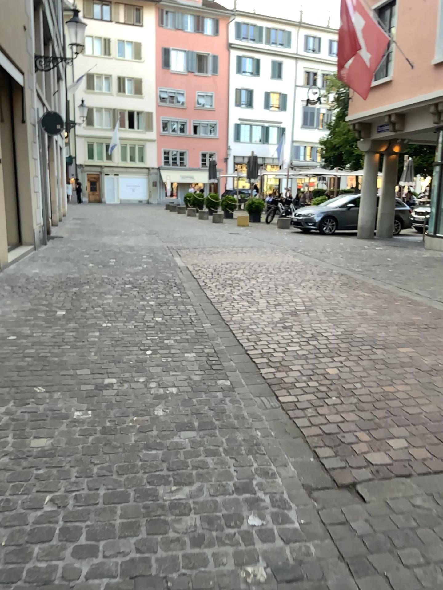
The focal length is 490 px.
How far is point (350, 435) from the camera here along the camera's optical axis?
270 cm

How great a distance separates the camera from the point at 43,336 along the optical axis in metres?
4.25

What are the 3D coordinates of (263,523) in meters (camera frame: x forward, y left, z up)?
(1.96, -0.17, -0.94)

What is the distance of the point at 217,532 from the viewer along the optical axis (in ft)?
6.20

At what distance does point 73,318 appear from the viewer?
477cm

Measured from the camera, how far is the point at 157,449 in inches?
98.0

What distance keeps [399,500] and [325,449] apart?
50cm

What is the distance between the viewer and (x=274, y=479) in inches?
89.6

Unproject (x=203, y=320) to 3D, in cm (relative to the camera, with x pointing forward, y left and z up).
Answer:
(497, 18, -32)

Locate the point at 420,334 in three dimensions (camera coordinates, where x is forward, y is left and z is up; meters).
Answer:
(4.56, -1.85, -0.42)

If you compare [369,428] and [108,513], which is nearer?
[108,513]

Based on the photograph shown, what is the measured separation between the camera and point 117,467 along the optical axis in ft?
7.57

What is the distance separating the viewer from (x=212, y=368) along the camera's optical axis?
147 inches

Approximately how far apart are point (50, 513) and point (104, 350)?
2.08 meters

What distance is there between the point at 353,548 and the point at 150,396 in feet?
5.41

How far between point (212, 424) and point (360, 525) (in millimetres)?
1052

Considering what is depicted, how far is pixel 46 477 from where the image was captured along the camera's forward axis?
2.20 metres

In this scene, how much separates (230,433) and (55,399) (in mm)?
1138

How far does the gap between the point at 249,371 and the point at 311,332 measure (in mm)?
1167
